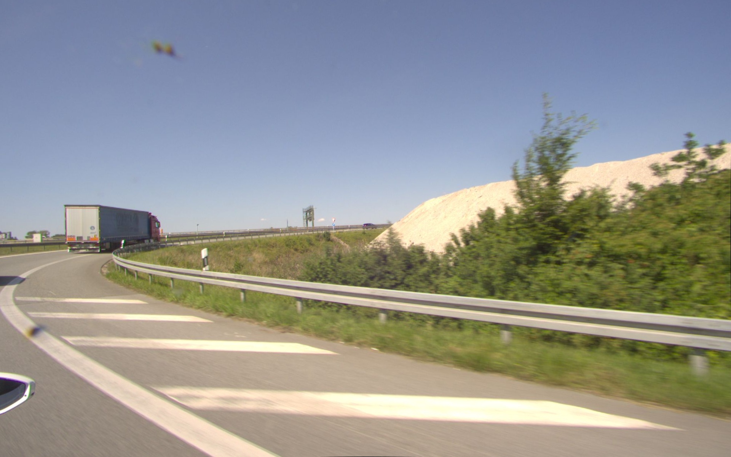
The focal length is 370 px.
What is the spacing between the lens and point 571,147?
7734 millimetres

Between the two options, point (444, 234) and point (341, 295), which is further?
point (444, 234)

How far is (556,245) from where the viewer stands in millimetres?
7897

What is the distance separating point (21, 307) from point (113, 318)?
3.06 metres

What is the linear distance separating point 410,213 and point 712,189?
39.7m

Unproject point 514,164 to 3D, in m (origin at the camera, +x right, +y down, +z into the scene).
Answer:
(3.39, -1.55, 8.53)

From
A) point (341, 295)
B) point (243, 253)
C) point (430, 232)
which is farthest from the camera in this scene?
point (243, 253)

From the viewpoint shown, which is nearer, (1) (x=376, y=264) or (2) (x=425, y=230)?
(1) (x=376, y=264)

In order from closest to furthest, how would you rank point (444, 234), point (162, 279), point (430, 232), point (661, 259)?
1. point (661, 259)
2. point (162, 279)
3. point (444, 234)
4. point (430, 232)

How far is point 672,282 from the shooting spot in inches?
264

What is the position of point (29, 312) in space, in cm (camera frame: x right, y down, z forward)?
(-711, 155, 790)

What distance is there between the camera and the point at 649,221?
794cm

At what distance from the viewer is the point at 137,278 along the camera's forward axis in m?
14.0

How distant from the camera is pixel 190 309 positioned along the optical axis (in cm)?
845

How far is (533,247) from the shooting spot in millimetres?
8105

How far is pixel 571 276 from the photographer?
735 centimetres

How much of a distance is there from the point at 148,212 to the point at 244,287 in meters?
44.0

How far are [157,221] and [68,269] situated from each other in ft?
104

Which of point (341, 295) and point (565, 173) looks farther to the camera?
point (565, 173)

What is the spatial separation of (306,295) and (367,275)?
2349 millimetres

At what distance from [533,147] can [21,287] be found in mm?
15453

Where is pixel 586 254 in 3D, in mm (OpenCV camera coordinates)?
(4440, 361, 7526)

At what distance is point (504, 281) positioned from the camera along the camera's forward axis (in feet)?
27.4
